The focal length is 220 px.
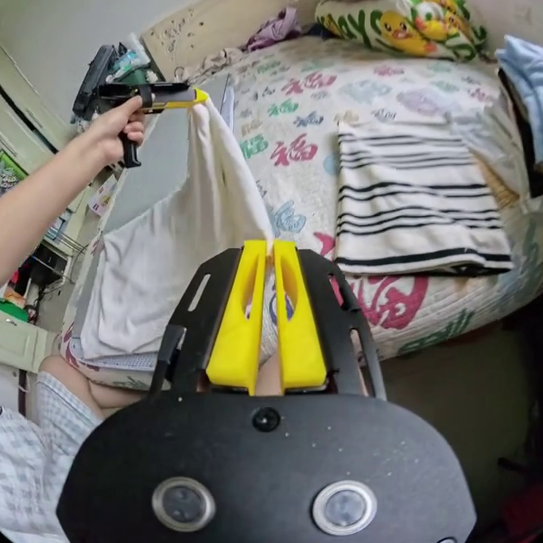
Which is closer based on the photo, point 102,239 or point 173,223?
point 173,223

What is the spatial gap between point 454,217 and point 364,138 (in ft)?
0.822

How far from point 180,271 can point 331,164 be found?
372 mm

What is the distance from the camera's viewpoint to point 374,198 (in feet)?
1.161

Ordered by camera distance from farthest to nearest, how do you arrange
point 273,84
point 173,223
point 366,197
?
point 273,84
point 173,223
point 366,197

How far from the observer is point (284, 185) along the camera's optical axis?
1.453ft

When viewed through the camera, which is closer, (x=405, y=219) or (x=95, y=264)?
(x=405, y=219)

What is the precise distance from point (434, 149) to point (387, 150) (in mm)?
105

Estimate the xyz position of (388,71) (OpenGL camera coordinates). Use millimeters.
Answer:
(430, 710, -536)

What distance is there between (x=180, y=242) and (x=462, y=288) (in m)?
0.505

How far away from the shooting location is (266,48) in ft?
3.697

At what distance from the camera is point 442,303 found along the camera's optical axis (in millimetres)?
278

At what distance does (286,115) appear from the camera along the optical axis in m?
0.566

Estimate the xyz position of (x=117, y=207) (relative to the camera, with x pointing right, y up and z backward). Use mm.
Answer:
(-551, 214, -666)

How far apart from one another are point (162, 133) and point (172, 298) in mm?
912

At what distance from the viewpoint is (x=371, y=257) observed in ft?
1.050

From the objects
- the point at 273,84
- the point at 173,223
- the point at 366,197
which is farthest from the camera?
the point at 273,84

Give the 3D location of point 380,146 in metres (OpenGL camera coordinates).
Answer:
(0.227, 0.252, -0.384)

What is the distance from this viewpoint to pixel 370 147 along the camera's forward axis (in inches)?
15.32

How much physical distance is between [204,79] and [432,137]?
1596 millimetres

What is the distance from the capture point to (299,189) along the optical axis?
0.428m

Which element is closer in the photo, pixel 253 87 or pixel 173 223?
pixel 173 223

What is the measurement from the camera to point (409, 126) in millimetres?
382
